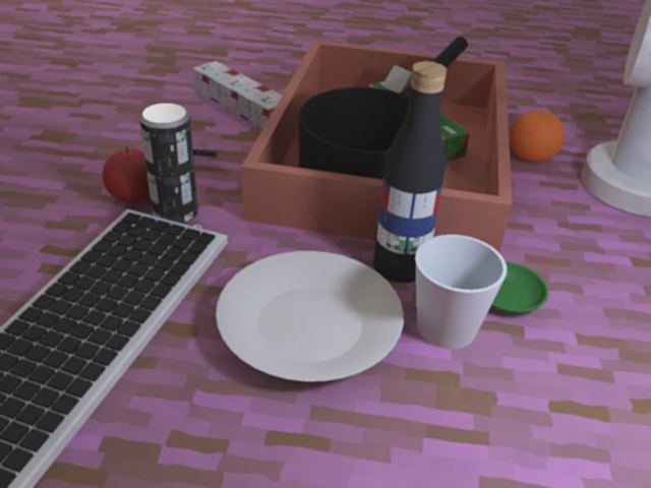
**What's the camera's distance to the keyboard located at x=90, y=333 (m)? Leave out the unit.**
0.62

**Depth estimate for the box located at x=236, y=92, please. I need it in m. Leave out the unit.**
0.99

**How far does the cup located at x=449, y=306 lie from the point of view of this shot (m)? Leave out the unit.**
0.60

